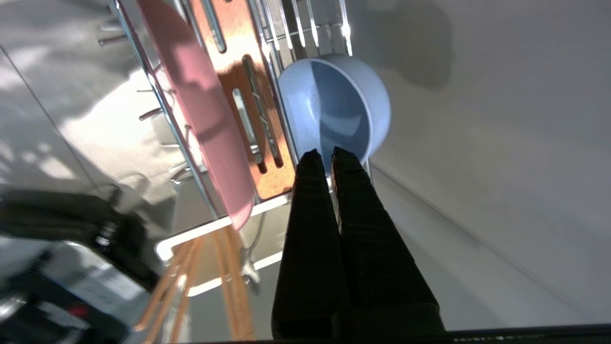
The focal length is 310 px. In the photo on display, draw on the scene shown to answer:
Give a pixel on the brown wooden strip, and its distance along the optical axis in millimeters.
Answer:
(243, 90), 300 millimeters

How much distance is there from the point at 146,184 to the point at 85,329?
0.360 meters

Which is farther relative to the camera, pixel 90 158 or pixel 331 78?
pixel 90 158

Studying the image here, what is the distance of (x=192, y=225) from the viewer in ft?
1.071

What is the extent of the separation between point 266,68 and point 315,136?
9.9cm

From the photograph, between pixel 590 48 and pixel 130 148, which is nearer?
pixel 590 48

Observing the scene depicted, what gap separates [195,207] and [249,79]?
0.156m

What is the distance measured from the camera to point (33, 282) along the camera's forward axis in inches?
25.23

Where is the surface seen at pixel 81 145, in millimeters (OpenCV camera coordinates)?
(-511, -67, 710)

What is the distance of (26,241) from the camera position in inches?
23.61

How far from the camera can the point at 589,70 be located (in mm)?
199

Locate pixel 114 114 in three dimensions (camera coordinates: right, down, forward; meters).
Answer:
(-0.431, -0.136, 0.703)

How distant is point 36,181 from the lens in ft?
2.346

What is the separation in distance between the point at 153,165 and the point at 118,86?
197 mm

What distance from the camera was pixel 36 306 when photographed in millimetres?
667

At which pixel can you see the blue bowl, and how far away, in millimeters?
(334, 108), 337 millimeters

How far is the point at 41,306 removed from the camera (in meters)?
0.669

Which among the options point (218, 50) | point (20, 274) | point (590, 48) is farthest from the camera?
point (20, 274)

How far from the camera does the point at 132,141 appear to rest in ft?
2.421
